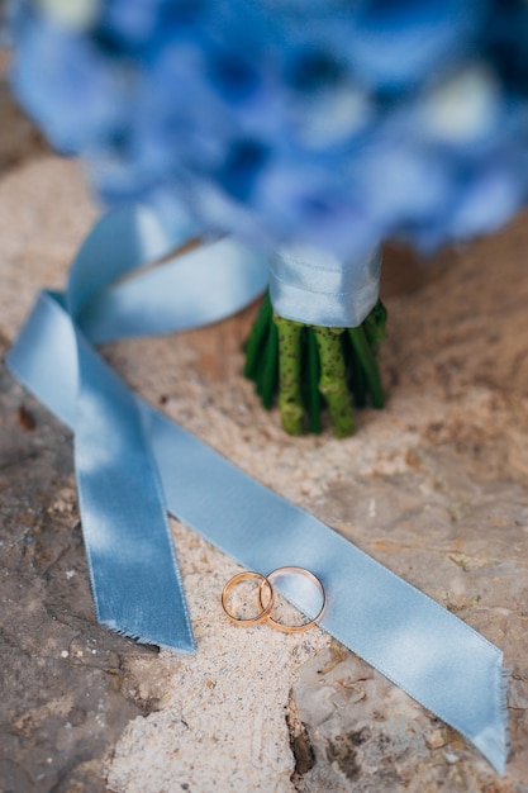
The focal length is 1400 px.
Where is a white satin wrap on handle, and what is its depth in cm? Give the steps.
Location: (324, 286)
Edge pixels: (270, 281), (379, 290)
Apparent size = sqrt((379 - 270)^2 + (290 - 281)^2) = 109 px
Physical size: about 3.5 cm
Distance from the camera = focal length * physical size / apparent size = 1400 * 3.5 / 109 = 45.0 cm
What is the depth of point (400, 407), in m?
0.517
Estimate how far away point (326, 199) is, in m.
0.360
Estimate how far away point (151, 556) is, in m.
0.473
